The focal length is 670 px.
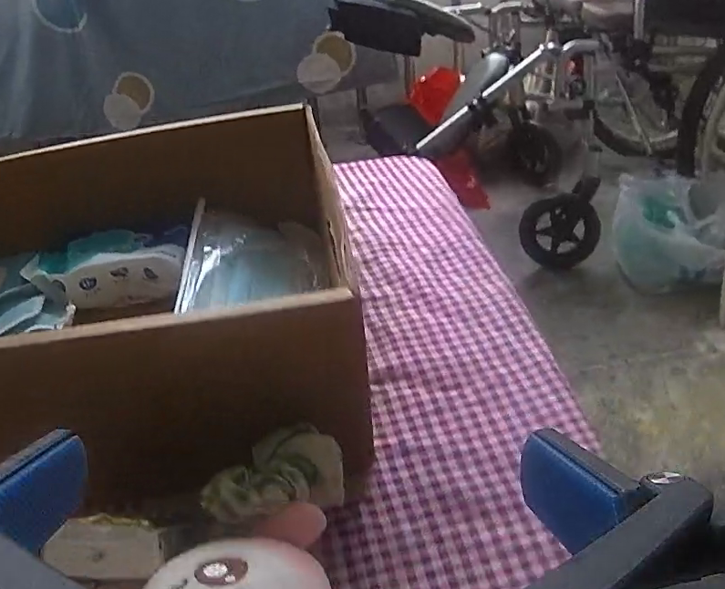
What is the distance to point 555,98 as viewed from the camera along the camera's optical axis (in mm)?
1137

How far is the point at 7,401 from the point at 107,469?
63 millimetres

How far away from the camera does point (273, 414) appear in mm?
317

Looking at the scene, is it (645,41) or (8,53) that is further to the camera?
(8,53)

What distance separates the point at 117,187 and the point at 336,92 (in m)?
1.44

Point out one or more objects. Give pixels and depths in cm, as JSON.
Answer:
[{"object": "wheelchair", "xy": [631, 53], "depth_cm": 107.9}, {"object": "plush toy", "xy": [228, 583], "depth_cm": 22.6}, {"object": "box", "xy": [91, 382], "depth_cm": 29.4}]

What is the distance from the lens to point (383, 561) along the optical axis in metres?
0.31

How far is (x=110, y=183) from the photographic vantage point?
514 millimetres

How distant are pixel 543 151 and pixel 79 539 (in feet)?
4.95

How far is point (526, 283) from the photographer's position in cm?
129.5

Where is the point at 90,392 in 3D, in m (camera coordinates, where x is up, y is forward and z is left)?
(-0.046, 0.296, 0.125)

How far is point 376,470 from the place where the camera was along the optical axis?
35.9 cm

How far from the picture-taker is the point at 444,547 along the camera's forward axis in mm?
315

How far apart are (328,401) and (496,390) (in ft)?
0.43

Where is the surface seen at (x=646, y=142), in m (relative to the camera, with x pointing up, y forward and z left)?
(0.286, 1.212, -0.551)

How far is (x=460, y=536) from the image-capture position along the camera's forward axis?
1.046 feet

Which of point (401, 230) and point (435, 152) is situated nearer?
point (401, 230)

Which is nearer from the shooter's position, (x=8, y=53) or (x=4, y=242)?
(x=4, y=242)
